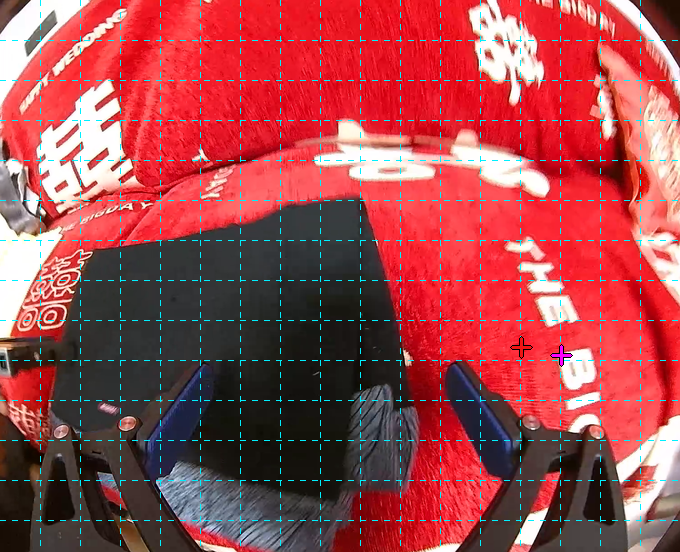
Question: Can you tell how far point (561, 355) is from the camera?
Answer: ~170 millimeters

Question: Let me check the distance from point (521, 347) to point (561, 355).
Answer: ~43 millimeters

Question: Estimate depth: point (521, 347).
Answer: ~182 millimeters

